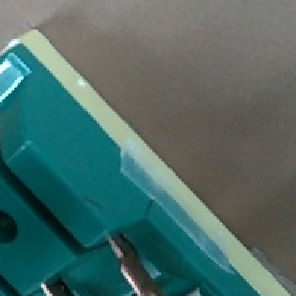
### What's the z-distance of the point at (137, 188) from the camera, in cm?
roughly 14.4 cm

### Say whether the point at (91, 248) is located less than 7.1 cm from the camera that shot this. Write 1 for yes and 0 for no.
0

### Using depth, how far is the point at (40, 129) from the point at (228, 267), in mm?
roughly 62 mm

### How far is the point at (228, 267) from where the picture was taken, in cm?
roughly 15.4 cm

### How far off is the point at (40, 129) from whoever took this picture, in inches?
roughly 5.0 in

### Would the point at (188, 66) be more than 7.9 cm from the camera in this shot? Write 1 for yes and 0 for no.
1

